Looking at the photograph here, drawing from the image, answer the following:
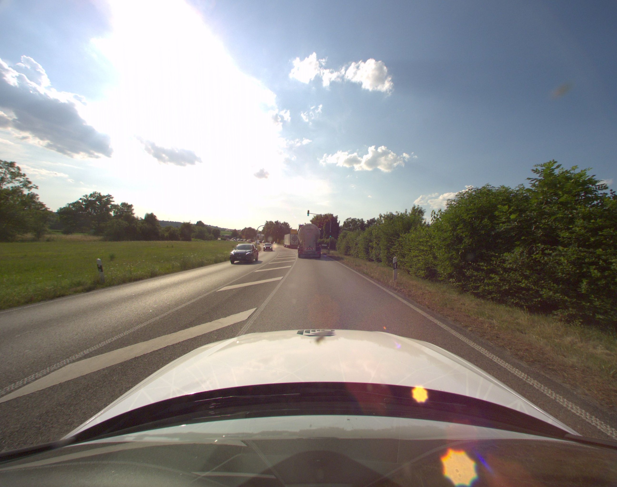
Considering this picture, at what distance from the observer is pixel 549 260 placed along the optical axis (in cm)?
495

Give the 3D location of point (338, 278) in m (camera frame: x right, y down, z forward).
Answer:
(1.13, 1.59, 10.18)

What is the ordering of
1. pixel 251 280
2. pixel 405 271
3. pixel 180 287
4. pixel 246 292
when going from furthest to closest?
pixel 405 271 > pixel 251 280 > pixel 180 287 > pixel 246 292

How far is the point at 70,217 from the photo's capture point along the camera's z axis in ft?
235

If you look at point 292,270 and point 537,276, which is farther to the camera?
point 292,270

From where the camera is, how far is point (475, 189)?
7838mm

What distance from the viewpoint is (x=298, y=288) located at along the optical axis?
7896mm

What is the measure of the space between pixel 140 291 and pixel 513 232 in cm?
1105

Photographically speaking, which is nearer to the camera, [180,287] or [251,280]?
[180,287]

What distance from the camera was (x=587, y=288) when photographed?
4.39 meters

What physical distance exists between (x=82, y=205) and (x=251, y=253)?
8473 centimetres

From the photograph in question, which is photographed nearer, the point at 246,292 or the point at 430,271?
the point at 246,292

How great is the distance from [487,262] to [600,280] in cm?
244

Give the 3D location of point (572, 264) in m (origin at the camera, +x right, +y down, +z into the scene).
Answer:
(5.33, 0.44, 4.73)

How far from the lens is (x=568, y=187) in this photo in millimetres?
4822

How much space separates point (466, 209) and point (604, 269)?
360 centimetres

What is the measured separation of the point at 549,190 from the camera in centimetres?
527

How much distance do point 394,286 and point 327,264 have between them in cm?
965

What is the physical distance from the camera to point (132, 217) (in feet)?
220

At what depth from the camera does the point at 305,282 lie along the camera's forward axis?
930cm

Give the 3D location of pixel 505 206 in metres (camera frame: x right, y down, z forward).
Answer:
(6.05, -1.10, 7.25)

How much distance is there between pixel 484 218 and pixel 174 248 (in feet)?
105

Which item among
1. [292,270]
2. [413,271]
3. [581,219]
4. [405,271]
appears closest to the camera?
[581,219]
